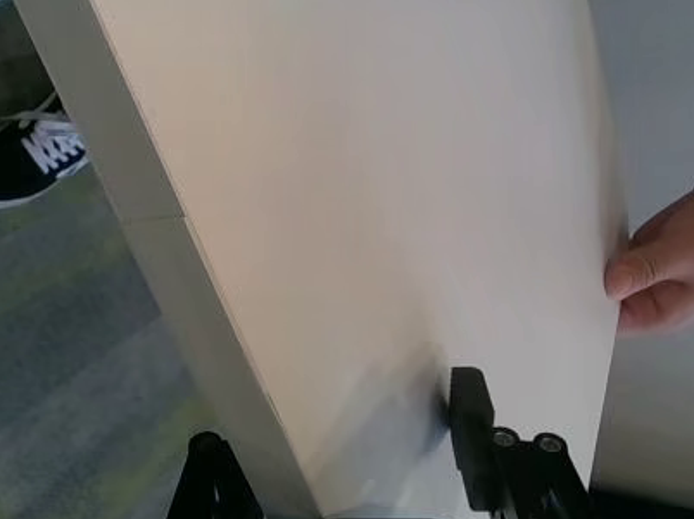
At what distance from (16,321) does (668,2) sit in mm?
1113

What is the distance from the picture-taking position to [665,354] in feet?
4.512

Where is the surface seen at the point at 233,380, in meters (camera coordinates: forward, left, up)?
(0.120, 0.020, -0.021)

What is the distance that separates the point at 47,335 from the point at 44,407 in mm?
99

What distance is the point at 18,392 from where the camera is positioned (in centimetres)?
91.5

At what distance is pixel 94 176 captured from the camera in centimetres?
105.0

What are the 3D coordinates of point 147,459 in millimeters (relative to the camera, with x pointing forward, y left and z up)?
(1096, 318, -317)

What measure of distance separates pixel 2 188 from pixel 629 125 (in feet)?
3.373

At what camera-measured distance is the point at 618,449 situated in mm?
1505

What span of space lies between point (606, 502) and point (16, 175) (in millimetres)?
1346

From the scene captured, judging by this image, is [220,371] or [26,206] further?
[26,206]

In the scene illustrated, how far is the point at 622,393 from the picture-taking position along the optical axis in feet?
4.761

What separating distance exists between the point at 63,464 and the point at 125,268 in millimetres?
305

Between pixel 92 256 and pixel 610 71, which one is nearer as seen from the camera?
pixel 92 256

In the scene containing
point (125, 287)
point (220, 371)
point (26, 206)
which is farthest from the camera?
point (125, 287)

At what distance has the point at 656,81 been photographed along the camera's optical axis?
1.164 m

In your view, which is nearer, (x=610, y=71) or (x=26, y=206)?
(x=26, y=206)

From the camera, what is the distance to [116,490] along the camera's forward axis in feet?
3.410

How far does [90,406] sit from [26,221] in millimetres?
289

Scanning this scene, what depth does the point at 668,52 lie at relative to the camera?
3.709 ft

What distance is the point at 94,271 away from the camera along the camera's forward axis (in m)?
1.038

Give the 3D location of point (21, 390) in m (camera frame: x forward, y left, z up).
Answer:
(0.920, 0.442, -0.177)

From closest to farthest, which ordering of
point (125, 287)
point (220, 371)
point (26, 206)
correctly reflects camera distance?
point (220, 371) → point (26, 206) → point (125, 287)
